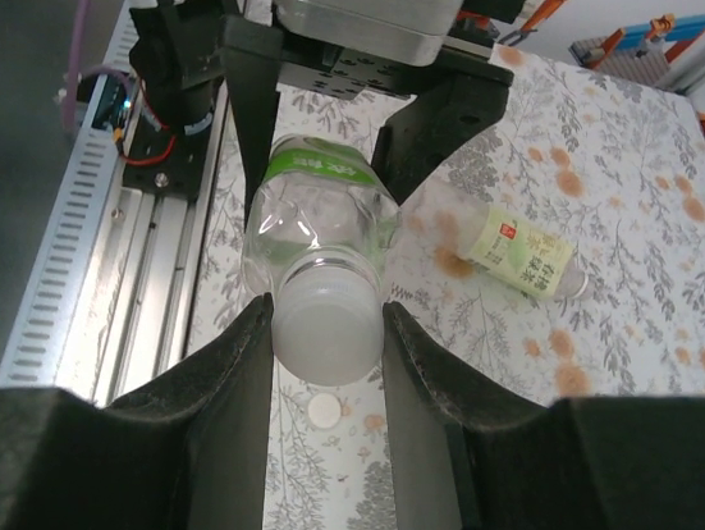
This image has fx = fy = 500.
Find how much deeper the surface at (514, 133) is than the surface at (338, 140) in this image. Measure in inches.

3.7

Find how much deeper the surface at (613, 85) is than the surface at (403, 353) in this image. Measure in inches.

26.3

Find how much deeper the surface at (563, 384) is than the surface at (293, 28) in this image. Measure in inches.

15.6

